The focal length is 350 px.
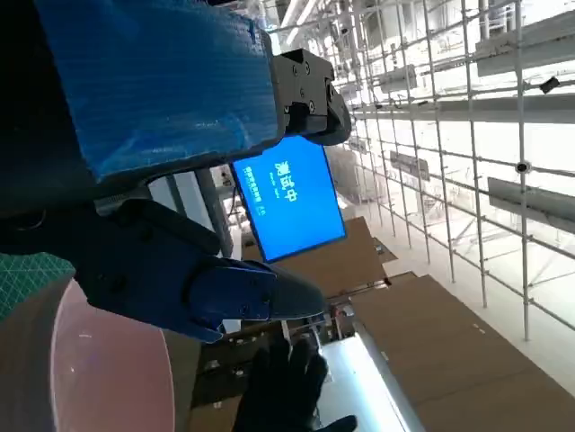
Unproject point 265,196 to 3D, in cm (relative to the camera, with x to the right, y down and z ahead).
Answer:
(-7.9, -8.2, 134.3)

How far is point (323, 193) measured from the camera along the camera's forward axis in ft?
4.601

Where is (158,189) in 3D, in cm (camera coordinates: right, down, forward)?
(-38.9, -8.8, 107.0)

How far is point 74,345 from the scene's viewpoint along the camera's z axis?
292 millimetres

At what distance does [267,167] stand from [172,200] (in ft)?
1.295

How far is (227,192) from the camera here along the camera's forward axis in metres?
1.394

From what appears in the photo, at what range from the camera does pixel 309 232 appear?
4.605 feet

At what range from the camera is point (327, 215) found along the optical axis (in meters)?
1.417

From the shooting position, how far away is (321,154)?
137.8 cm

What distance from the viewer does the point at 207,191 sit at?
121.2cm

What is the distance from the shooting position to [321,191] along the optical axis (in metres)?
1.400

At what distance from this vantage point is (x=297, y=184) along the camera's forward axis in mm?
1374

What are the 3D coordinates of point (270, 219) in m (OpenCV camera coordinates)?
(-0.059, 0.003, 1.355)
